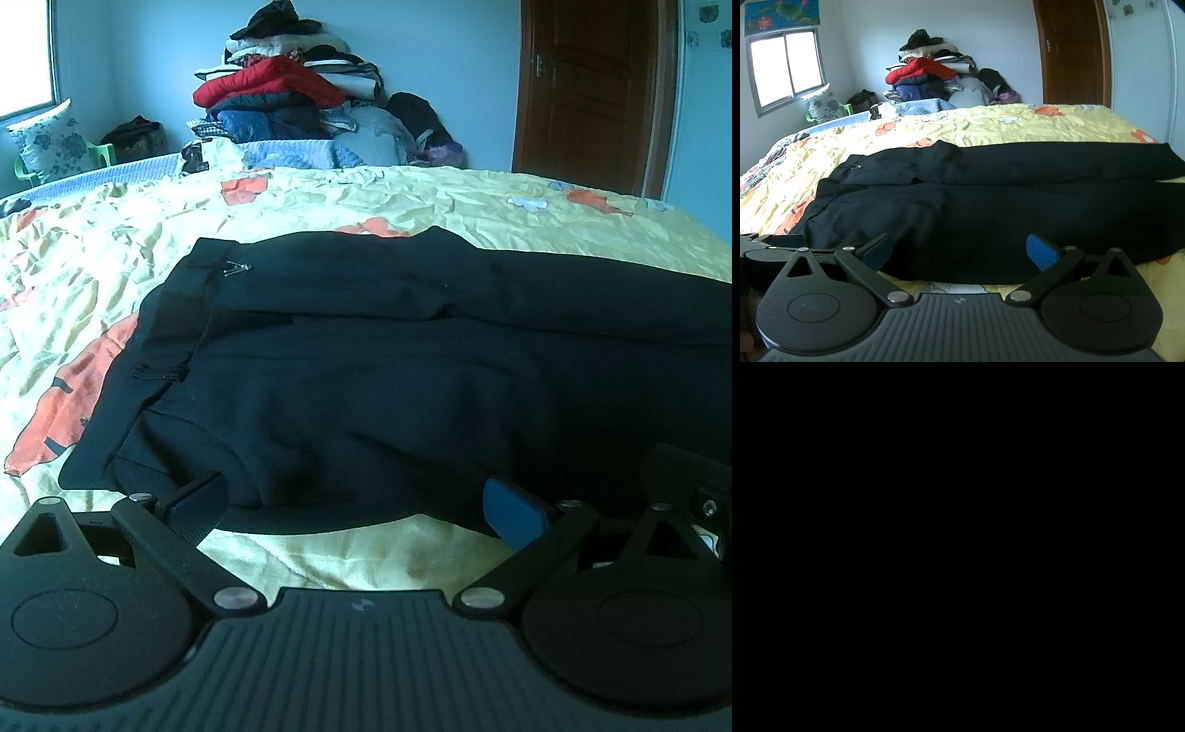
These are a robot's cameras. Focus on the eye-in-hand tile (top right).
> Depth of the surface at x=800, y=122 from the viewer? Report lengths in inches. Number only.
69.8
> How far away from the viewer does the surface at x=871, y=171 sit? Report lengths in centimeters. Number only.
37.4
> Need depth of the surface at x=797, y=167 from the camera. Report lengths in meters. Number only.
0.547
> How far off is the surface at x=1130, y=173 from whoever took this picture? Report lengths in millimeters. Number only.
245
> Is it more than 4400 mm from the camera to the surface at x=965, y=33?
Nope
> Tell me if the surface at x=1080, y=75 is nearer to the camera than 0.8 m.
Nope
